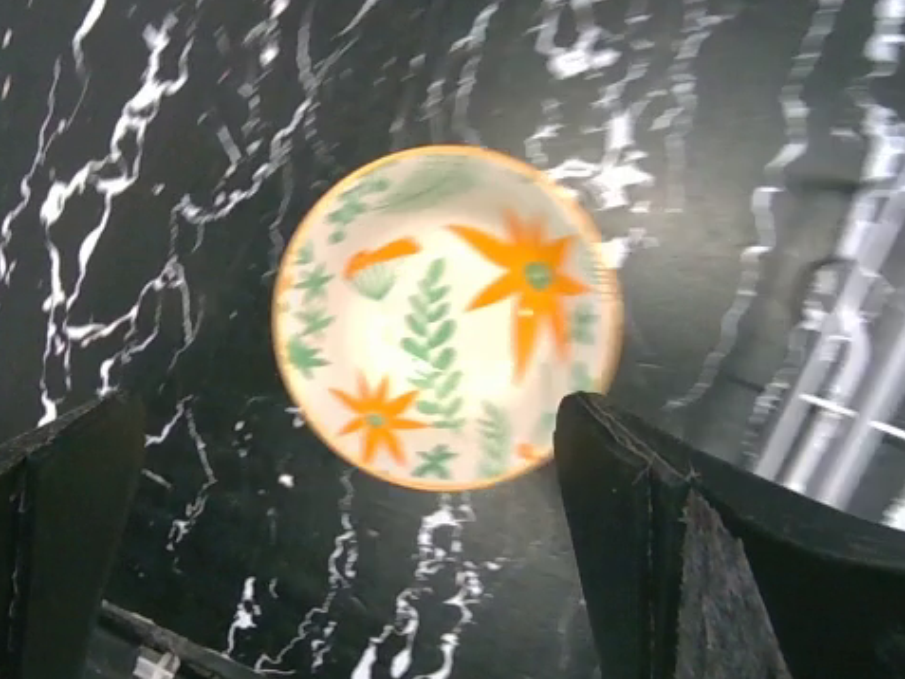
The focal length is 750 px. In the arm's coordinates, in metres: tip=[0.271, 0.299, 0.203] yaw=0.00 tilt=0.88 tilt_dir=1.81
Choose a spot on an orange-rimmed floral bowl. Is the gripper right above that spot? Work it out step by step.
Orange-rimmed floral bowl: pixel (446, 304)
Spot straight below the gripper: (465, 350)
Error right in the image ≈ -0.008 m
Error up in the image ≈ 0.019 m
Image right, in the arm's axes = (cos(yaw), sin(yaw)) = (cos(0.00), sin(0.00)) = (1.000, 0.000)
Image up, in the arm's axes = (-sin(yaw), cos(yaw)) = (0.000, 1.000)
Move = error right × image right + error up × image up = -0.008 × (1.000, 0.000) + 0.019 × (0.000, 1.000) = (-0.008, 0.019) m
Target = tip + move = (0.271, 0.299) + (-0.008, 0.019) = (0.263, 0.318) m
Length of the move = √((-0.008)² + 0.019²) = 0.021 m
Lined up (within 0.02 m)? 0.021 ≥ 0.02, so no
